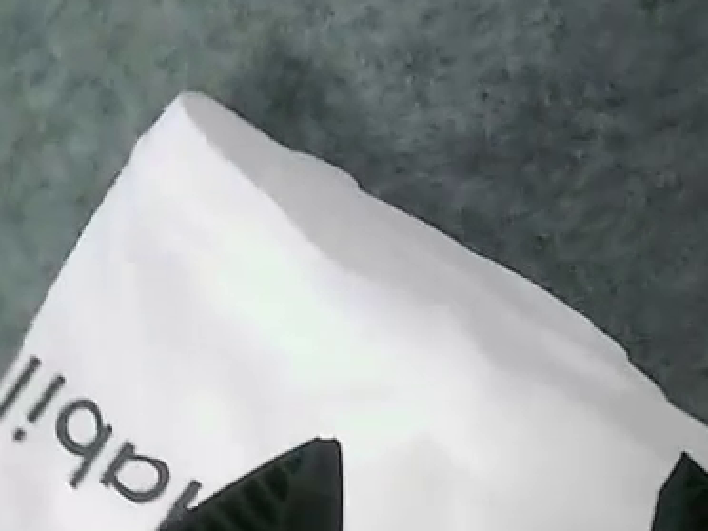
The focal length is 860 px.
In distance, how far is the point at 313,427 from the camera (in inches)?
7.52

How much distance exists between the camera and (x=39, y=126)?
212 mm

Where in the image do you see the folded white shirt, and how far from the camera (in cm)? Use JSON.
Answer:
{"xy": [345, 345], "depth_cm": 18.9}

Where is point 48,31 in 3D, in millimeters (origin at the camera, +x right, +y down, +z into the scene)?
(-72, -55, 212)

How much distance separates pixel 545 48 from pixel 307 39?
0.054 metres

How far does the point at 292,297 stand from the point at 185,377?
0.105ft

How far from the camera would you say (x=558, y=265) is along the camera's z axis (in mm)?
194

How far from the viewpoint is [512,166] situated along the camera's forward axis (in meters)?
0.196

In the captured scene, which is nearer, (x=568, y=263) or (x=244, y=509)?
(x=244, y=509)

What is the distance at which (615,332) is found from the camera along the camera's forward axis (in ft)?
0.633

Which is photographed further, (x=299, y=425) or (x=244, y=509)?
(x=299, y=425)

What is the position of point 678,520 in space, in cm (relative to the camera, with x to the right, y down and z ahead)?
(4.2, 3.3, 10.9)

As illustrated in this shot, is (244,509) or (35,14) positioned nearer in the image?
(244,509)

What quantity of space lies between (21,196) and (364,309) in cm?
8.9

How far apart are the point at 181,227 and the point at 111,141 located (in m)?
0.030

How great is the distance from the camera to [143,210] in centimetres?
20.1

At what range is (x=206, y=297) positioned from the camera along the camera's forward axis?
196 mm

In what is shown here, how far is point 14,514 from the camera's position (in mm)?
203
